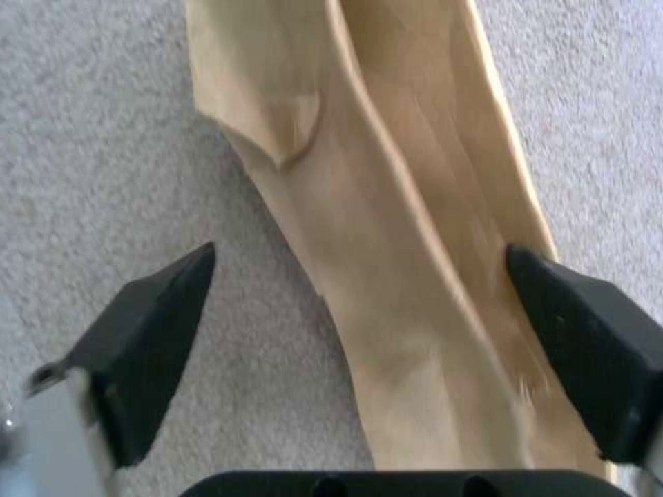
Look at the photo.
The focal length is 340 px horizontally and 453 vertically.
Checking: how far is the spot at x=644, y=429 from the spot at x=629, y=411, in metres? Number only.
0.003
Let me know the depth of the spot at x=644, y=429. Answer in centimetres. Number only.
7.3
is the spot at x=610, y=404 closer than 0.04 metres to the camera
No.
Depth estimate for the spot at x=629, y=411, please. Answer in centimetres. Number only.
7.5
